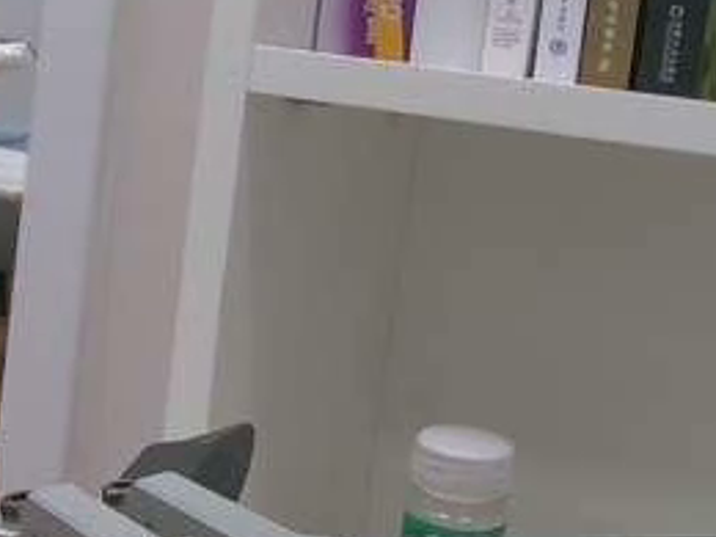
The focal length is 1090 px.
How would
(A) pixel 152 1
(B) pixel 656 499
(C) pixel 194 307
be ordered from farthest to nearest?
1. (A) pixel 152 1
2. (B) pixel 656 499
3. (C) pixel 194 307

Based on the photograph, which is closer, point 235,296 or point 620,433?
point 235,296

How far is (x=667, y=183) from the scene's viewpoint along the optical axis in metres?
0.592

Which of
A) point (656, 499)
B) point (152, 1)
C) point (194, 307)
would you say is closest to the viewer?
point (194, 307)

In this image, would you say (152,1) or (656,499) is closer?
(656,499)

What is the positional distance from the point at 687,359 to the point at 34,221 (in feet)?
1.375

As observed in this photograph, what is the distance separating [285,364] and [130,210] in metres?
0.262

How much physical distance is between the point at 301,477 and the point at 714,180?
27.2 centimetres

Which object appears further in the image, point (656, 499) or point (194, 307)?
point (656, 499)

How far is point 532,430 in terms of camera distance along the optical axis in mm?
632

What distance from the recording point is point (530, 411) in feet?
2.071

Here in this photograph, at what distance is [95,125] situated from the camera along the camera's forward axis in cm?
70.5

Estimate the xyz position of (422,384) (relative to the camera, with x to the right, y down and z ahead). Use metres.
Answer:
(0.039, 0.068, 0.651)

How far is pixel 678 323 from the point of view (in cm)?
59.8

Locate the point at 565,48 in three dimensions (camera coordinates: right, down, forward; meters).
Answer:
(0.082, -0.087, 0.419)

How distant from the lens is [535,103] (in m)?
0.375

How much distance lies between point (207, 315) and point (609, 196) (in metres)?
0.275

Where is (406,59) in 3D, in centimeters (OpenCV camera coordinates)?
(2.0, -8.7, 44.8)

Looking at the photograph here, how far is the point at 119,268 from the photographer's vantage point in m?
0.724

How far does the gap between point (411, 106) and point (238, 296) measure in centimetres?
10.6

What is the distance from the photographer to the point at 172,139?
2.300 ft

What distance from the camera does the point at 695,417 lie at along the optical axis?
1.972 feet

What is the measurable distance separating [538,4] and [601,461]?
0.990 feet
